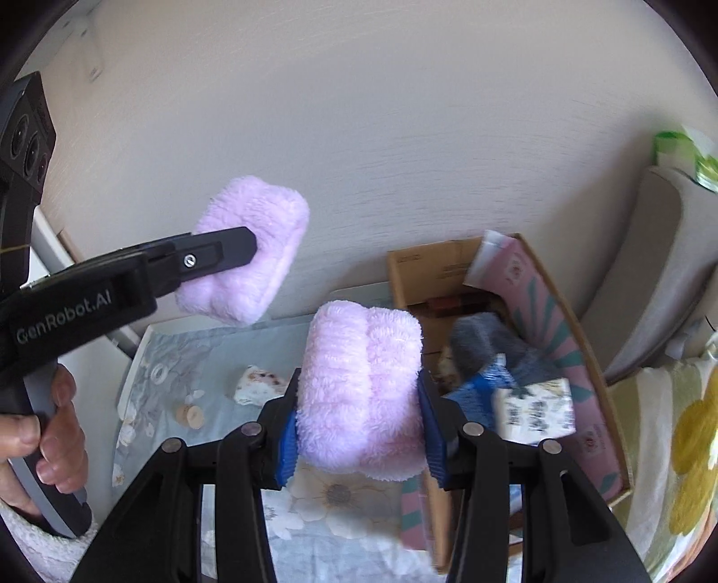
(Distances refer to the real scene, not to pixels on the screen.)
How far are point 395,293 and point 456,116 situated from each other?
0.617 feet

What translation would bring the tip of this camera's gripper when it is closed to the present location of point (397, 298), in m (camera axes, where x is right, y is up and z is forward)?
(0.035, 0.043, 0.130)

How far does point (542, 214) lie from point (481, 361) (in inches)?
8.34

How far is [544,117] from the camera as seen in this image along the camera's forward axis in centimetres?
19.0

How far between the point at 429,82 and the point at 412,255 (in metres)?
0.191

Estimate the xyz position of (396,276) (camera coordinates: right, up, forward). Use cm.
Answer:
(3.8, 2.9, 28.1)

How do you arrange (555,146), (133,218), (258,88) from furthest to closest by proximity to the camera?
(133,218)
(555,146)
(258,88)

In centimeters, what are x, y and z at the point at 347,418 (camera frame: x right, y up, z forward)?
(-0.4, -3.7, 8.4)

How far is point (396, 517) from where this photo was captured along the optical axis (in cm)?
20.8

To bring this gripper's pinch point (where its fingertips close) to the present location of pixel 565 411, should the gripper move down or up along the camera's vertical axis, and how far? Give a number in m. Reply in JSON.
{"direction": "down", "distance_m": 0.043}

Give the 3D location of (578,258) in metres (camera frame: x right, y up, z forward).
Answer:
(0.340, 0.072, 0.323)

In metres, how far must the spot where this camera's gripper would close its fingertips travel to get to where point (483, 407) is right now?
0.124

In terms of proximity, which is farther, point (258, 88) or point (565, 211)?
point (565, 211)

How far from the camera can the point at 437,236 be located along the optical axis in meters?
0.312

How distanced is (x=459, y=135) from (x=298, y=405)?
0.880 ft

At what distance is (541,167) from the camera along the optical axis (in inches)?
9.19

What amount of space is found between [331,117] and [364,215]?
114mm

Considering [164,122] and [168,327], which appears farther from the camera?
[168,327]

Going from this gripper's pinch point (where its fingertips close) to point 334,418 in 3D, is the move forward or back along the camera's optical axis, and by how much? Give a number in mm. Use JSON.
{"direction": "back", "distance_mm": 45}

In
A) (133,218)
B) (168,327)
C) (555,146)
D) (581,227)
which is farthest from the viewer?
(168,327)

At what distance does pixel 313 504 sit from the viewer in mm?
230

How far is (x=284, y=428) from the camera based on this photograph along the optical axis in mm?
77

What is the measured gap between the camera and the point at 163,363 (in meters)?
0.396

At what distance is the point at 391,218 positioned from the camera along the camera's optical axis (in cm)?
29.5

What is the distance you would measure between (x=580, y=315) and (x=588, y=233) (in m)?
0.195

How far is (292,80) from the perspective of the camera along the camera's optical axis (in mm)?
178

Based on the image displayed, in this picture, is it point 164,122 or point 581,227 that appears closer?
point 164,122
